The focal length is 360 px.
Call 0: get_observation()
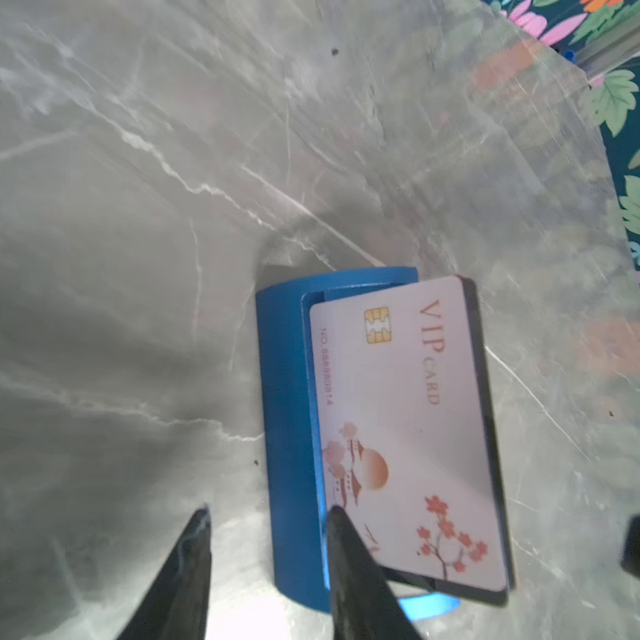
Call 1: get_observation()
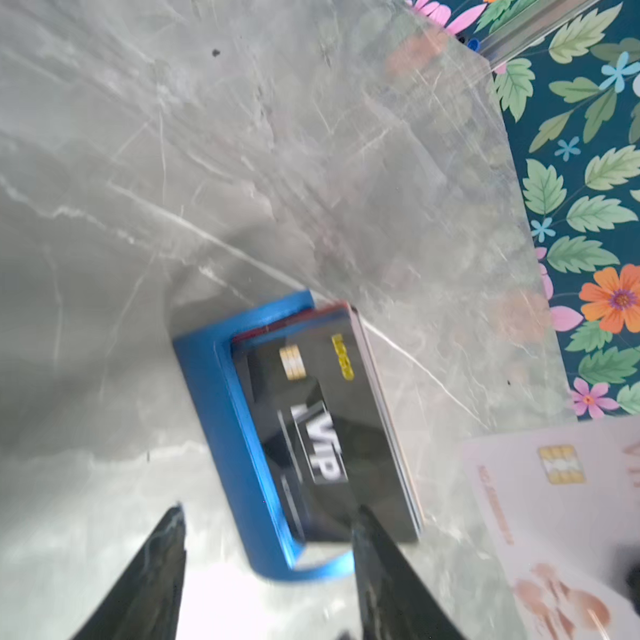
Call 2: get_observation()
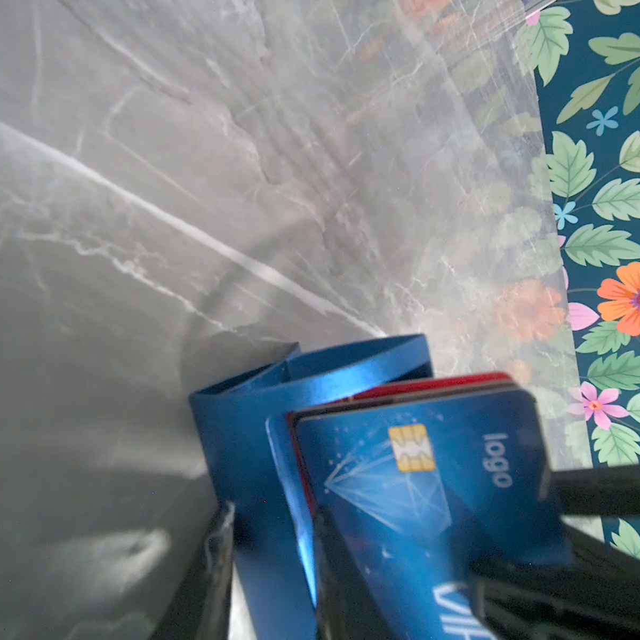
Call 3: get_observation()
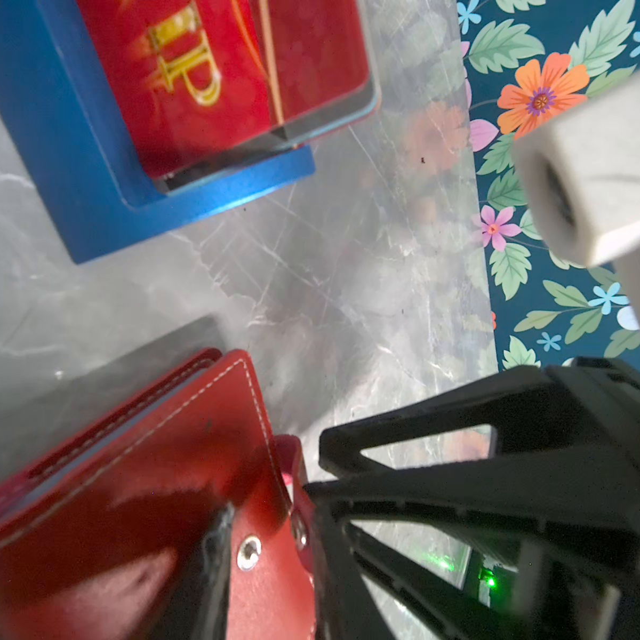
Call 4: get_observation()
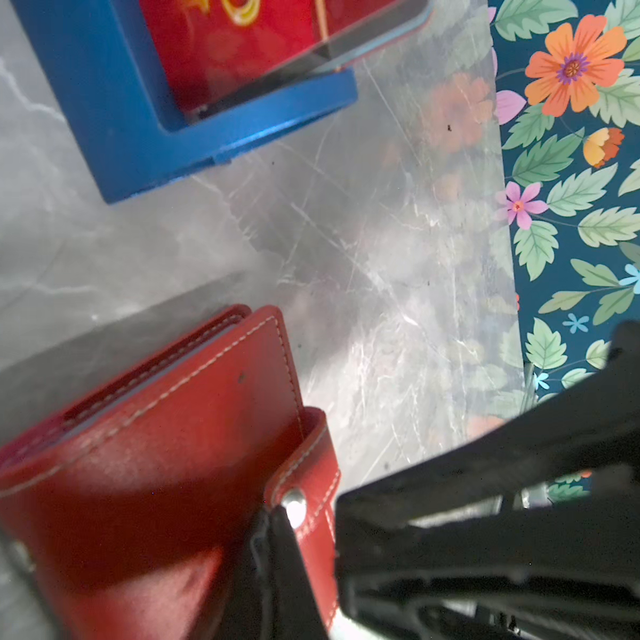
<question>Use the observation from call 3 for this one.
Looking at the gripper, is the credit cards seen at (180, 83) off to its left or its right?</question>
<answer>left</answer>
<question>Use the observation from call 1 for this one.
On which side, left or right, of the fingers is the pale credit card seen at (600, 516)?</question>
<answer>right</answer>
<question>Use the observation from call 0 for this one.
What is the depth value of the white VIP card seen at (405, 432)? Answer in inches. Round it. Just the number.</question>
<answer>4</answer>
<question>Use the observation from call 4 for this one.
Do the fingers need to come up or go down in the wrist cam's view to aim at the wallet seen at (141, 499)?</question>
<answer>up</answer>
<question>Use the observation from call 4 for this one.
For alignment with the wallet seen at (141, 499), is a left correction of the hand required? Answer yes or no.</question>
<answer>yes</answer>
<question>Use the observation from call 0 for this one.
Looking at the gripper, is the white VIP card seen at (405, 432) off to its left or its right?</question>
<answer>right</answer>
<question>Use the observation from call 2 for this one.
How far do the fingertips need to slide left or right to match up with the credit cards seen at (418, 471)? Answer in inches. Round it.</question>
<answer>1 right</answer>
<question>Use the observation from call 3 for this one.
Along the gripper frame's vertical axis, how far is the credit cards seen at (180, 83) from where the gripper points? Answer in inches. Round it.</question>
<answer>4 up</answer>
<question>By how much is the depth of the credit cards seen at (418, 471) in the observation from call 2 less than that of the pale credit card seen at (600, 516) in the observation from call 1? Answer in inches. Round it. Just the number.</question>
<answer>1</answer>
